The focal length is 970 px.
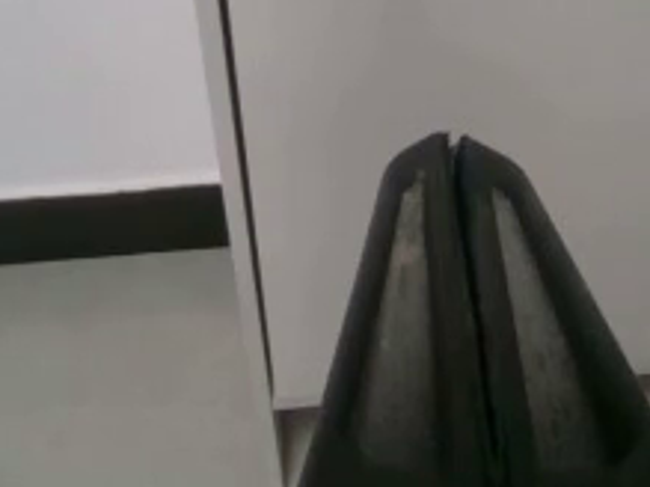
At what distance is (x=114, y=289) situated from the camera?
2.437 feet

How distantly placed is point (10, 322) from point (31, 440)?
0.100m

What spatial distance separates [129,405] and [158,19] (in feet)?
0.883

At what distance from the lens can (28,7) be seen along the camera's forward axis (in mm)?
619

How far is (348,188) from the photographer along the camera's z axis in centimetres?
41.9

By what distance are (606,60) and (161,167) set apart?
40.5 cm

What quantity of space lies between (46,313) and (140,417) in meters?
0.117

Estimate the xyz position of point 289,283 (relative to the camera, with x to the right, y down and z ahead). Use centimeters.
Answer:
(-1.6, 1.8, 46.0)

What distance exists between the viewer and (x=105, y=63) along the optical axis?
2.145ft

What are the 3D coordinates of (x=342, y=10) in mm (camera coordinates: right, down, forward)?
(7, -86, 354)

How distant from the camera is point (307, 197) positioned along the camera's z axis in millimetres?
421

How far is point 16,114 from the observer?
676mm

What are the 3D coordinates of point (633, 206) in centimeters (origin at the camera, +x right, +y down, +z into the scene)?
(14.8, -1.8, 45.5)

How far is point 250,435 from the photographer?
26.70 inches

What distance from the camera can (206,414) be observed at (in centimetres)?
68.6

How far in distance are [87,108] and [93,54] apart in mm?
45

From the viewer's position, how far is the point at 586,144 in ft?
1.374
